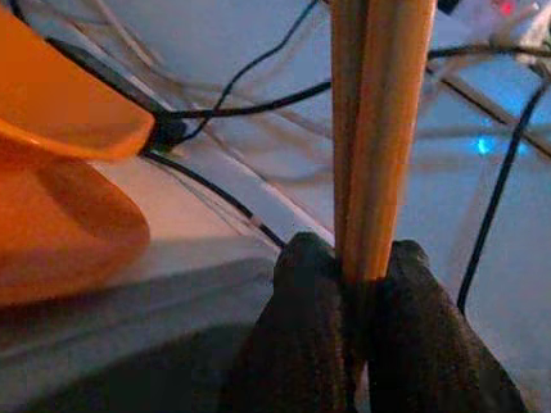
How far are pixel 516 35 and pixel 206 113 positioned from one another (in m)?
0.246

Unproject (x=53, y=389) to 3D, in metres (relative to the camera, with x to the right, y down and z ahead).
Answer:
(-0.068, 0.056, 0.160)

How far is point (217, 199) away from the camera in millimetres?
440

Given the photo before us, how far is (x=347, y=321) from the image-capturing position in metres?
0.085

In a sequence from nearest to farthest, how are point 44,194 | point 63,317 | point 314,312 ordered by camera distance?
point 314,312 → point 63,317 → point 44,194

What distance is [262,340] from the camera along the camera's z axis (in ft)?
0.226

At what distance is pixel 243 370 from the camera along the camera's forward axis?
0.066 metres

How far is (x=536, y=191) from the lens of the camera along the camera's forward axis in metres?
0.384

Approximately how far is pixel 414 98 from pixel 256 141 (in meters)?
0.407

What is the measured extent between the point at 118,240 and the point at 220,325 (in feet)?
0.218

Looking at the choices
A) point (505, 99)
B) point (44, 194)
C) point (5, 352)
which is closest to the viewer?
point (5, 352)

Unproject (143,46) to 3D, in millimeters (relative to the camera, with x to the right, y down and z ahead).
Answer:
(-127, -154, 508)

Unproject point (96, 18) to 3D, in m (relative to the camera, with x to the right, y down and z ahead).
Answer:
(-0.177, -0.186, 0.526)

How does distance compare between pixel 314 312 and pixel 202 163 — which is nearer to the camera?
pixel 314 312

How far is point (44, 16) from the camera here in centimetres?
53.4

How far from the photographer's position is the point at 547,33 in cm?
40.8

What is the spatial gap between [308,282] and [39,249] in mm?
176

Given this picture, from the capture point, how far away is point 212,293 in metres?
0.288

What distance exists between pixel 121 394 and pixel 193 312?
3.09 inches

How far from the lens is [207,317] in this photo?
0.263 meters

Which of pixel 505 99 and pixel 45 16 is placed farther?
pixel 45 16

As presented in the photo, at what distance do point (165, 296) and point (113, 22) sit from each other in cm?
35.5
